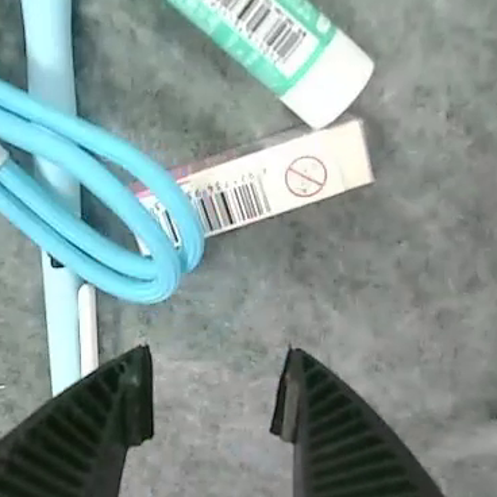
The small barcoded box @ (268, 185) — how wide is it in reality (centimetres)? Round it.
2cm
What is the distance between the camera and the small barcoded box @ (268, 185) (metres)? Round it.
0.14m
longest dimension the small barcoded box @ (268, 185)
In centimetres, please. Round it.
4cm
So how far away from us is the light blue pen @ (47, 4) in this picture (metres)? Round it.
0.14m
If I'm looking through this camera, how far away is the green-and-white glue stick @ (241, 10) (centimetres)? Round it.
13cm
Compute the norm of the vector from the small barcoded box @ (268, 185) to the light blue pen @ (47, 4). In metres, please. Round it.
0.06m
